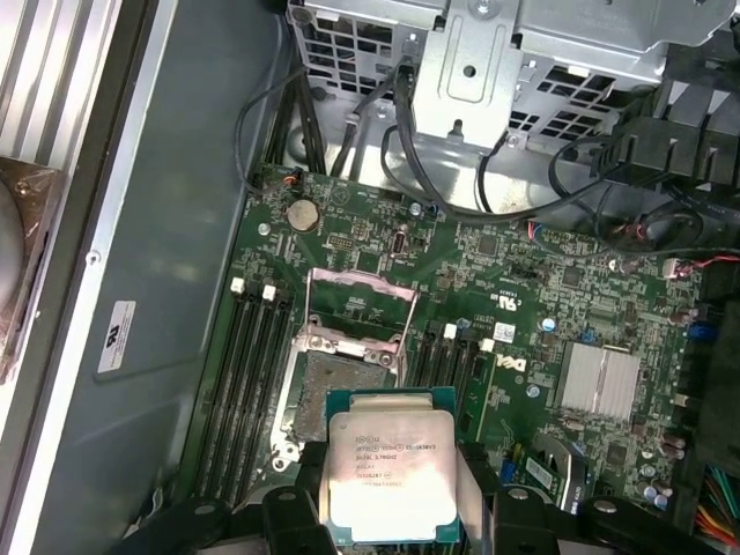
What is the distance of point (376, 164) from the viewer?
320 mm

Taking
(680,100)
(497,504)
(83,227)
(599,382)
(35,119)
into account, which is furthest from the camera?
(35,119)

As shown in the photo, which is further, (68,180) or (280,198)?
(68,180)

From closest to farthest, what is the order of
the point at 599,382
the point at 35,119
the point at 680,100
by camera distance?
the point at 680,100
the point at 599,382
the point at 35,119

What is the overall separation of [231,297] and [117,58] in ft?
0.550

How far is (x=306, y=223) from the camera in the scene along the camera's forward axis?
0.298 meters

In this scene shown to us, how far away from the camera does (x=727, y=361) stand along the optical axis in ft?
0.881

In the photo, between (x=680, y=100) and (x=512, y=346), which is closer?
(x=680, y=100)

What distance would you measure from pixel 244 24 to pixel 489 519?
25.4 centimetres

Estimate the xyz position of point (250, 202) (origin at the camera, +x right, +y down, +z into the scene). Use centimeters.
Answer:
(-7.8, -5.3, 30.5)

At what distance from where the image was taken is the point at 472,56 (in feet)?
0.739

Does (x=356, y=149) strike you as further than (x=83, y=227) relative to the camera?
Yes

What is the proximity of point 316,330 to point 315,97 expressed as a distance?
0.164 meters

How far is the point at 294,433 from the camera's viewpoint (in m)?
0.292

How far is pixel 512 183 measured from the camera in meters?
0.317

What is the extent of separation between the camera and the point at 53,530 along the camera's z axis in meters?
0.182

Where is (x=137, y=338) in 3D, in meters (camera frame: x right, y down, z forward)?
(-0.104, 0.025, 0.206)

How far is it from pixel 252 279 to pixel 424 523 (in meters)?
0.195

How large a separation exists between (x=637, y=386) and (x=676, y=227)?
0.360 feet

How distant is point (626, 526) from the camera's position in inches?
3.78

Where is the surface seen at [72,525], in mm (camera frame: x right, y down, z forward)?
(-127, 104, 195)

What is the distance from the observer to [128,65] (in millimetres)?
157
